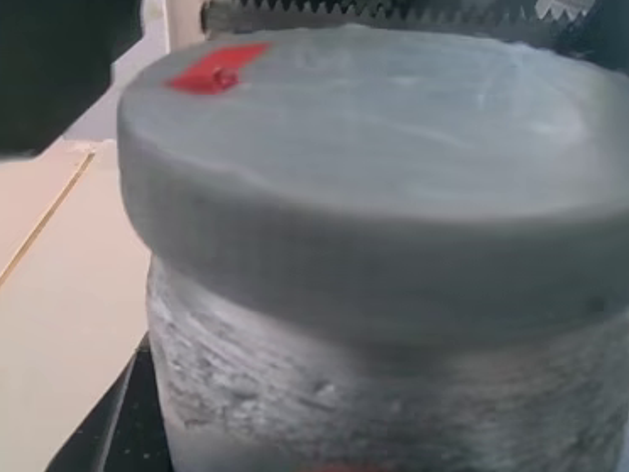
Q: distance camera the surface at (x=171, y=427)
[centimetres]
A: about 6.1 centimetres
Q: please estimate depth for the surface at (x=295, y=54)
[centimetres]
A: about 6.6 centimetres
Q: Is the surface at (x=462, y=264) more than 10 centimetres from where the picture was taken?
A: no
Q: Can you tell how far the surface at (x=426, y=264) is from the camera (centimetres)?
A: about 5.0 centimetres
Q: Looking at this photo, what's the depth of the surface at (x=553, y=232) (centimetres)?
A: about 5.1 centimetres
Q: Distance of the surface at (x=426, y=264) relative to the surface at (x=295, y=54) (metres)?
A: about 0.027 metres
